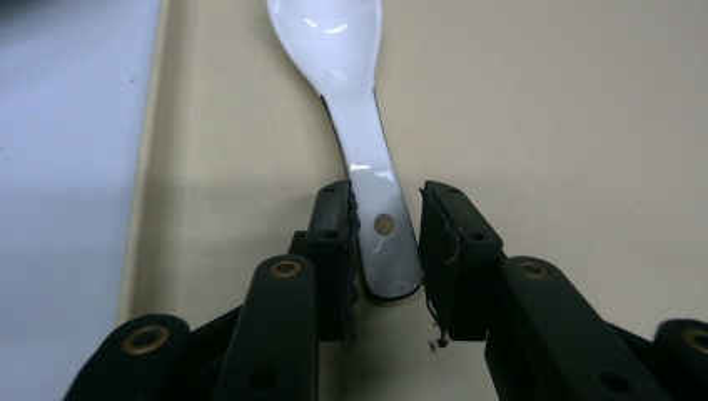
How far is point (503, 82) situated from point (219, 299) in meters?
0.139

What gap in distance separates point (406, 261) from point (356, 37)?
8.1cm

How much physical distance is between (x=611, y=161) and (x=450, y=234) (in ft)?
0.359

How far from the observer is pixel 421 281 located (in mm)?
95

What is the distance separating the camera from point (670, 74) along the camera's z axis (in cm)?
17.5

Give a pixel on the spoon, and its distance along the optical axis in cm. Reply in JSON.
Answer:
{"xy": [351, 82], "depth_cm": 11.7}

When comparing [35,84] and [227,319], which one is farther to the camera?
[35,84]

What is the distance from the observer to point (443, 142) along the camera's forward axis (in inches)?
5.33

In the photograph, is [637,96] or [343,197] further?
[637,96]

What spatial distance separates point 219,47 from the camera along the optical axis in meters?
0.140

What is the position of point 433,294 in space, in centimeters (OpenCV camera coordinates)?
(1.9, 2.3, 8.9)

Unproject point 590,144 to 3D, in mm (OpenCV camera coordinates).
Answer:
(96, -23, 146)

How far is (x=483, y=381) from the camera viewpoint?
0.326ft

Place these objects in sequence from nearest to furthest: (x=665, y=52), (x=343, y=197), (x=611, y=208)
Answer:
1. (x=343, y=197)
2. (x=611, y=208)
3. (x=665, y=52)

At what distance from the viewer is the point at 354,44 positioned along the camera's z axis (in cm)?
12.5

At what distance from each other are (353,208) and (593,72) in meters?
0.147

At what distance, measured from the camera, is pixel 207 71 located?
0.134 m

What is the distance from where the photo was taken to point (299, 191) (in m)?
0.117
